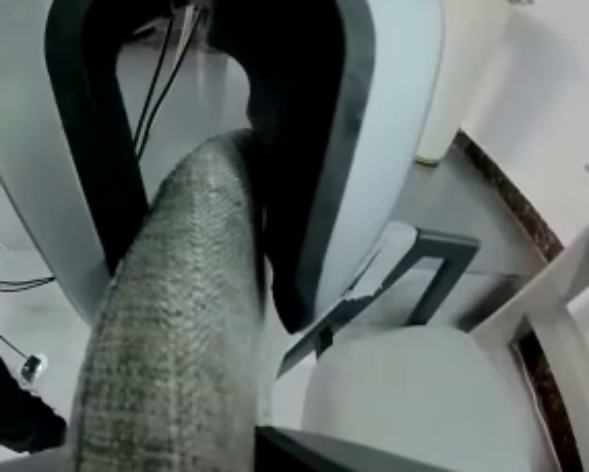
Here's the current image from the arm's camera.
Q1. What is the distance between the point at (476, 222) and the point at (486, 201), measured point to point, in cm? Roughly is fine. Use a full sentence.
A1. distance from the point at (476, 222) to the point at (486, 201) is roughly 22 centimeters

Q2. The point at (432, 189) nearer to the lens than the point at (494, 282)? Return a boolean.
A2. false

Q3. Depth check: which is nearer the camera, the point at (426, 170) or the point at (461, 77)? Use a full sentence.
A3. For the point at (426, 170) versus the point at (461, 77), closer to the camera is the point at (461, 77).

Q4. Let me know the depth of the point at (486, 201). [cm] Roughly is fine. Tell me briefly.
A4. The point at (486, 201) sits 126 centimeters from the camera.

Q5. How far is the point at (476, 222) from me, looking through this camera, in cm? Roughly is fine. Tell me briefly.
A5. The camera depth at the point at (476, 222) is 112 centimeters.

Q6. How far are the point at (494, 282) and the point at (432, 189) from each other, in cm? Roughly is fine. Use a full sentence.
A6. The distance from the point at (494, 282) to the point at (432, 189) is 41 centimeters.

